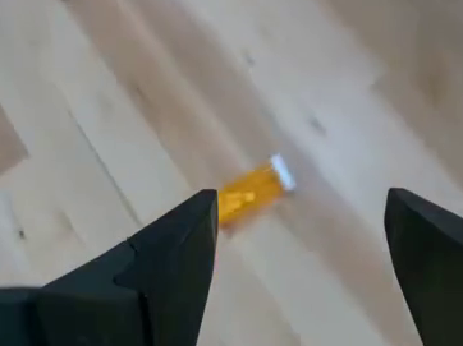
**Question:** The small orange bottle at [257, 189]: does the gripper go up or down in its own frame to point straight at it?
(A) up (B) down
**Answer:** B

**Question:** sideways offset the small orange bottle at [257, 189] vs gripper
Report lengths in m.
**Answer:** 0.017 metres left

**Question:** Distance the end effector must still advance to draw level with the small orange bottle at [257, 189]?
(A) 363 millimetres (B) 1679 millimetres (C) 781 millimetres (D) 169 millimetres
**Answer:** D

